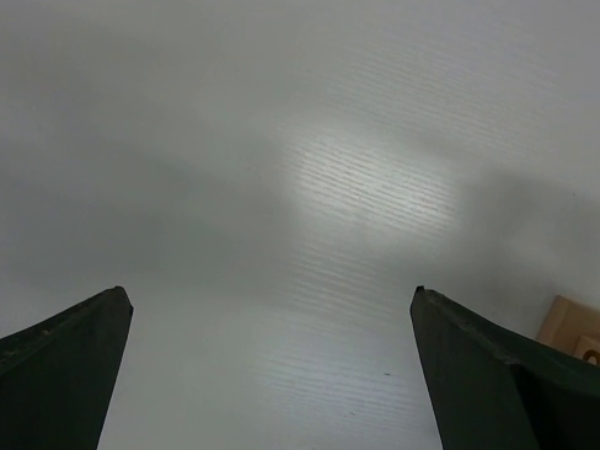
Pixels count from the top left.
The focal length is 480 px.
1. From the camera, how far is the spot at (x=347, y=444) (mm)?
303 millimetres
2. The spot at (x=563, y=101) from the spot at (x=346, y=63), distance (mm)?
132 millimetres
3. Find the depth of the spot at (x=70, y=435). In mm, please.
106 millimetres
